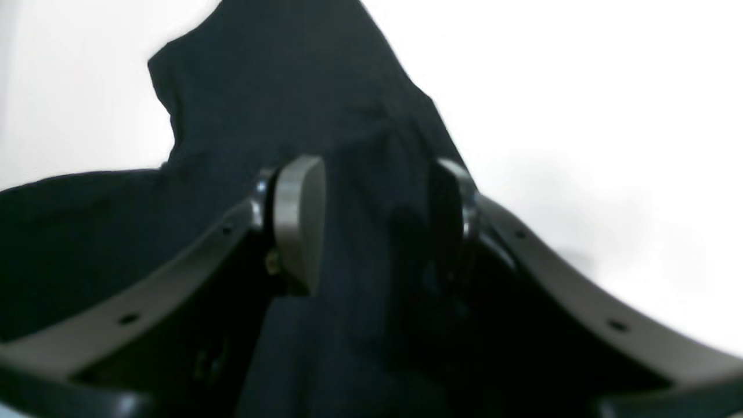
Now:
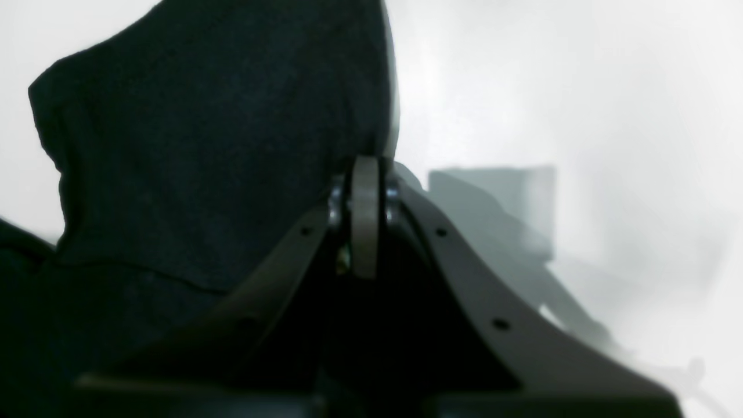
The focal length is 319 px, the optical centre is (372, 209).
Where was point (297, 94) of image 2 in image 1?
[307, 36]
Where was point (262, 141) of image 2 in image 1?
[290, 68]
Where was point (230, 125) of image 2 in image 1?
[271, 63]
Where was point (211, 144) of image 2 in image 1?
[261, 78]
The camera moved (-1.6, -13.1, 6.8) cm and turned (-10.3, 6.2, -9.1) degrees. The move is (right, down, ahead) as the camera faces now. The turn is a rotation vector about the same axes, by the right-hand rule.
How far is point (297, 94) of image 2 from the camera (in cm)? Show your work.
Match in image 1: (307, 36)
Lens distortion: small
Corrected for the turn = (307, 36) rotated by (10.3, -6.2, 9.1) degrees = (297, -66)
Parallax in y = -66 - 94 = -160 px
Pixels from centre = -66 - 209 = -275 px
Depth = (focal length · move down - pixels from centre · move ahead) / parallax = (319 · (-13.1) - (-275) · 6.8) / (-160) = (-4178.9 - (-1870)) / (-160) = -2308.9 / (-160) = 14.4 cm
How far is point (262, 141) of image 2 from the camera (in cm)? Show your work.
Match in image 1: (290, 68)
Lens distortion: small
Corrected for the turn = (290, 68) rotated by (10.3, -6.2, 9.1) degrees = (273, -30)
Parallax in y = -30 - 141 = -171 px
Pixels from centre = -30 - 209 = -239 px
Depth = (focal length · move down - pixels from centre · move ahead) / parallax = (319 · (-13.1) - (-239) · 6.8) / (-171) = (-4178.9 - (-1625.2)) / (-171) = -2553.7 / (-171) = 14.9 cm
